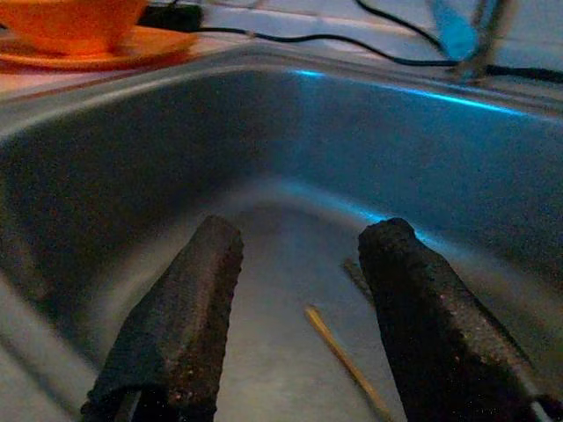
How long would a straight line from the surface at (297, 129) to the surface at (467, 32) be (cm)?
19 centimetres
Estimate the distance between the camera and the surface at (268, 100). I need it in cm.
41 centimetres
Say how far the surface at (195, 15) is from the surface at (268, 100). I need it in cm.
25 centimetres
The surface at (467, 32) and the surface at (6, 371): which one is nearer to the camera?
the surface at (6, 371)
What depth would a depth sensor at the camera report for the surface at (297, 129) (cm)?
42 centimetres
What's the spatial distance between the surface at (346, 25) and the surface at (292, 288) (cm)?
33 centimetres
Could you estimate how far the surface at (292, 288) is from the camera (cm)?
37 centimetres
